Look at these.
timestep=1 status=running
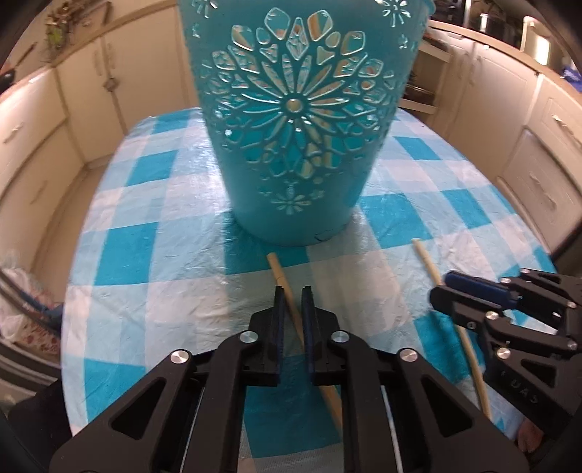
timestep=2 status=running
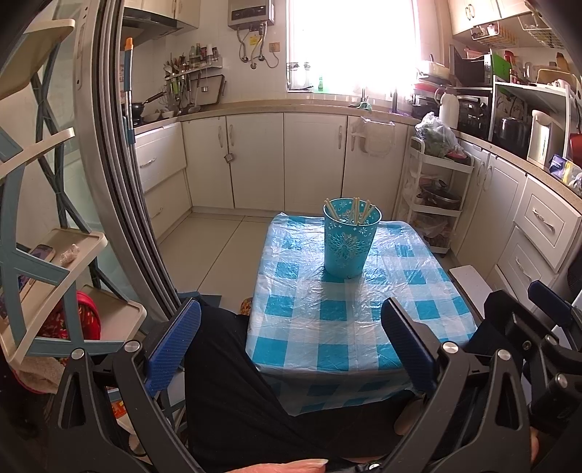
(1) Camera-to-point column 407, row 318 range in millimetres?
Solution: 85
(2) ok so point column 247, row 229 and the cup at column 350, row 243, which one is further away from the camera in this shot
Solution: point column 247, row 229
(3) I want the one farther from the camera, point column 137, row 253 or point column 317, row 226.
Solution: point column 317, row 226
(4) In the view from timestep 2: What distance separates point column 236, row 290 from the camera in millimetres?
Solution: 1045
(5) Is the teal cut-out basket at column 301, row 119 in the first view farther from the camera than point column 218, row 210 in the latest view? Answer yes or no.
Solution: no
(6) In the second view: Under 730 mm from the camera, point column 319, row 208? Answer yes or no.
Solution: no
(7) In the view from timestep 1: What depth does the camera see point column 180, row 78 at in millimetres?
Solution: 699
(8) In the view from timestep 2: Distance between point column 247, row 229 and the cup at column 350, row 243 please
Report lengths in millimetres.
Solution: 1121
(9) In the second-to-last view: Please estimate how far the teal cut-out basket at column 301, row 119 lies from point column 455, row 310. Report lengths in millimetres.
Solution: 126
